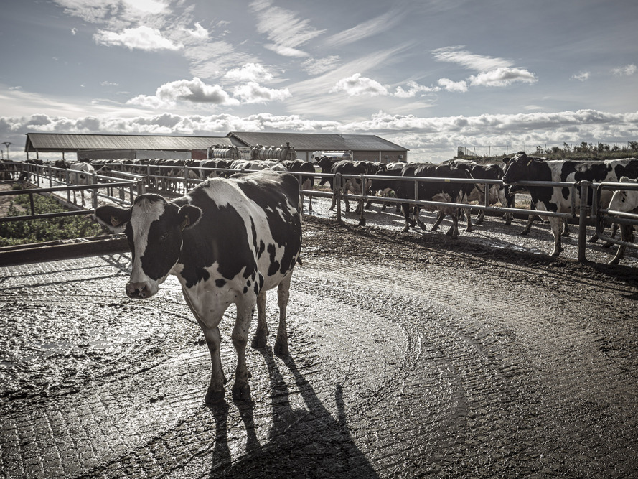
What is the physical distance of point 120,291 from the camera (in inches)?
252

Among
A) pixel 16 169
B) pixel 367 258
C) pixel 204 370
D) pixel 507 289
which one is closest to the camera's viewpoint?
pixel 204 370

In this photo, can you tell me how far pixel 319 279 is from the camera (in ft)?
23.0

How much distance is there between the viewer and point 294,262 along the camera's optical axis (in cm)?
452

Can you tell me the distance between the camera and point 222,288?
11.4 ft

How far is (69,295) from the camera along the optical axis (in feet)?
20.4

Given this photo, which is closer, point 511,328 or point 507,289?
point 511,328

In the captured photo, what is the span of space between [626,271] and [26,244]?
10.4 meters

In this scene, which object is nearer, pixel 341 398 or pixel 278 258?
pixel 341 398

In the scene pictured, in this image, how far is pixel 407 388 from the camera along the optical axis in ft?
11.9

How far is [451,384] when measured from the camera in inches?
144

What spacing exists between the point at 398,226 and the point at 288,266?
8.72 m

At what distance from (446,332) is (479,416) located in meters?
1.60

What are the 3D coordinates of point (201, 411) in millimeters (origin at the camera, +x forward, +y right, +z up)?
(3330, -843, -1233)

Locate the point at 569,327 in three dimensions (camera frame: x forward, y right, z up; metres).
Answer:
(4.85, 2.61, -0.91)

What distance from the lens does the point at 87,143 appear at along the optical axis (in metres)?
68.1

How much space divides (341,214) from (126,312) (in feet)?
35.6

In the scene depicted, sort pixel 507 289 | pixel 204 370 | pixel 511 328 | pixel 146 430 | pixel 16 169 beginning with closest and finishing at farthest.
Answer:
1. pixel 146 430
2. pixel 204 370
3. pixel 511 328
4. pixel 507 289
5. pixel 16 169

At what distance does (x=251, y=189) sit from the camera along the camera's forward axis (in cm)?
431

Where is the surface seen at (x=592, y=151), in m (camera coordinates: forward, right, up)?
(36.98, 21.73, 6.96)

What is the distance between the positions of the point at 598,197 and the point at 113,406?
24.4 ft

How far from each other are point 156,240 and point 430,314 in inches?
132
